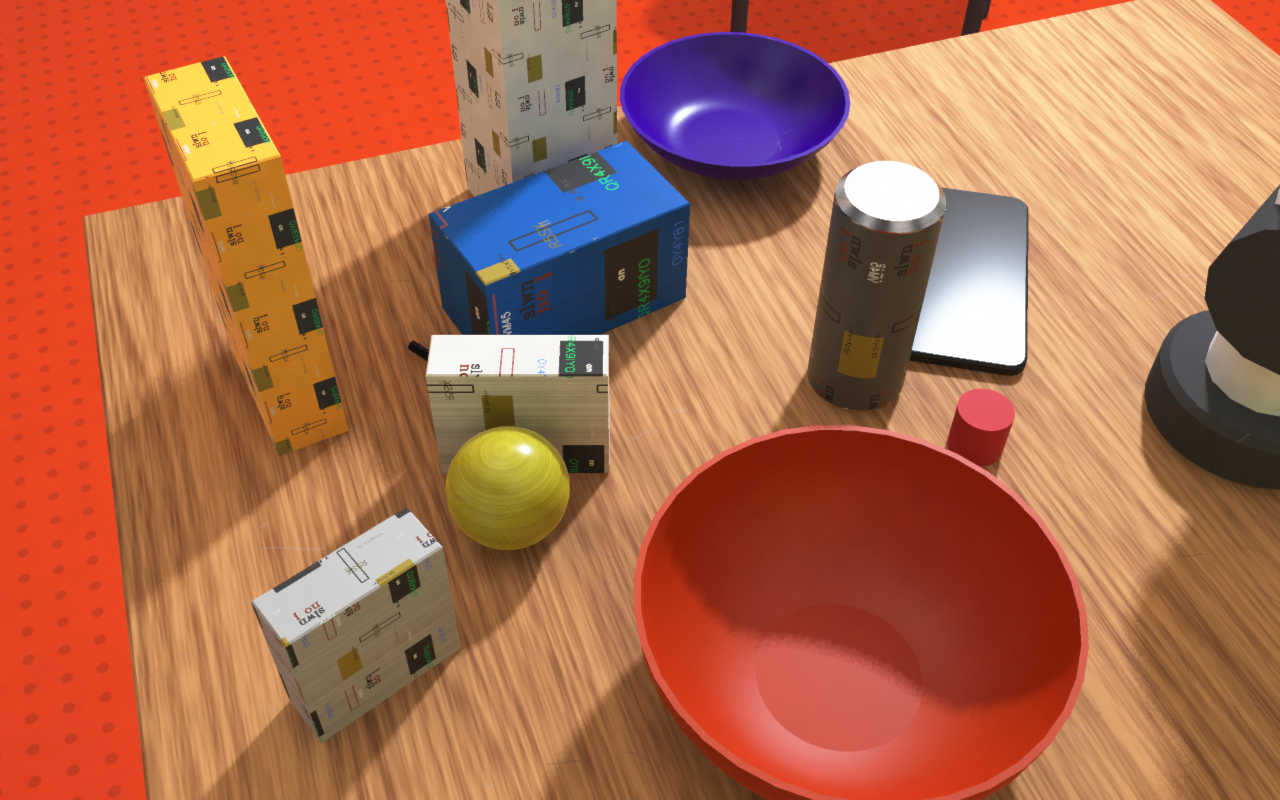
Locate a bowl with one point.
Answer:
[859,618]

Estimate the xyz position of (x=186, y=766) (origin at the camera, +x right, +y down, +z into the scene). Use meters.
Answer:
(-0.197, 0.159, 0.554)

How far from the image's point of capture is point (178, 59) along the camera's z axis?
7.561 ft

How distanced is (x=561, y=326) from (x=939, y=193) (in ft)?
0.718

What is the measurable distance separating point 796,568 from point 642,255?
20.0cm

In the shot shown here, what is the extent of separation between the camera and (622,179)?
71.3cm

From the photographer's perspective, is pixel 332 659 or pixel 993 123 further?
pixel 993 123

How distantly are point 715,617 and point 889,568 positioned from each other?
0.089 meters

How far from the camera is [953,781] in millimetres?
527

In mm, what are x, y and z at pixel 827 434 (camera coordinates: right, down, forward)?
(88, 16, 596)

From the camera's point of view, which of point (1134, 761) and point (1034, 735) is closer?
point (1034, 735)

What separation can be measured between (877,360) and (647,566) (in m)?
0.186

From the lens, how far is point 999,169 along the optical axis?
0.839 m

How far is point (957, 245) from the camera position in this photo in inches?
30.53

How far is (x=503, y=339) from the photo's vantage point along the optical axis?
0.624 m

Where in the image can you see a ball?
(507, 488)

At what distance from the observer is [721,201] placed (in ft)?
2.672

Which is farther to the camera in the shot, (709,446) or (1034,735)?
(709,446)

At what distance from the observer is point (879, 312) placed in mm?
635
